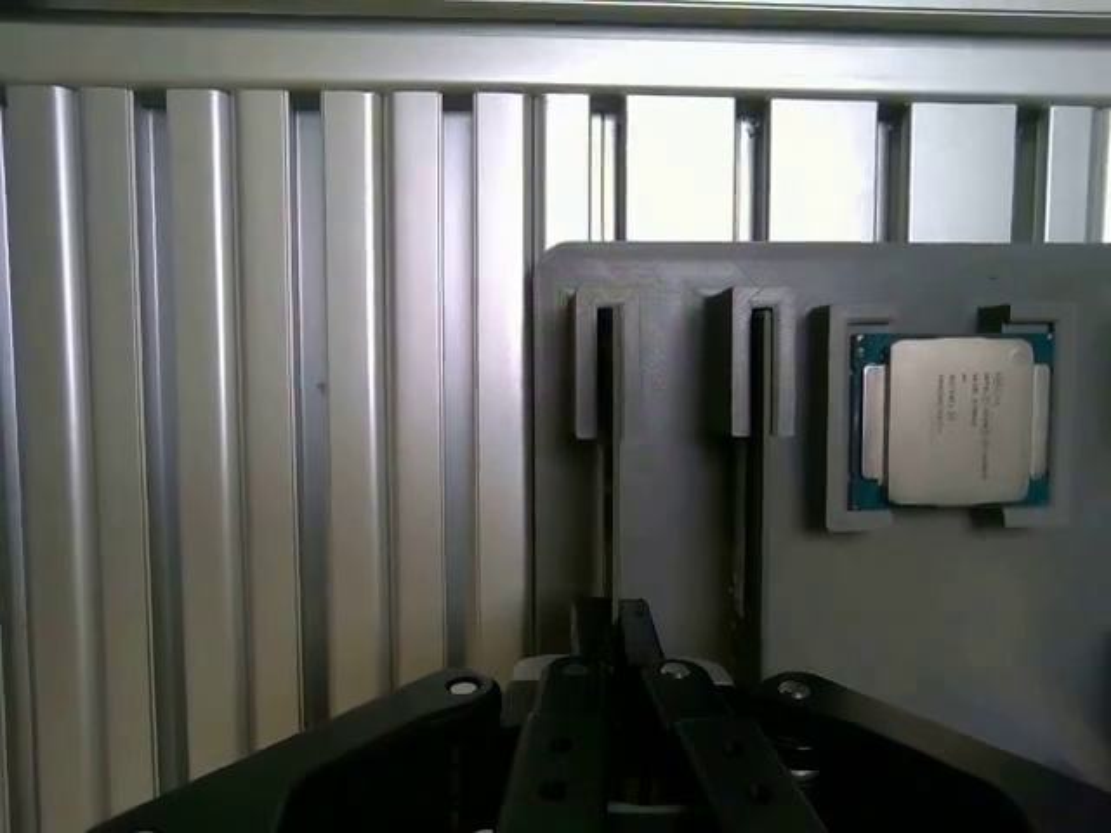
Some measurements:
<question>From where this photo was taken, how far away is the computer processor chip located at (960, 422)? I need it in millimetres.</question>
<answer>The camera is 170 millimetres from the computer processor chip located at (960, 422).</answer>
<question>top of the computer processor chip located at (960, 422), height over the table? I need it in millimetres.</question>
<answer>Its top is 22 millimetres up.</answer>
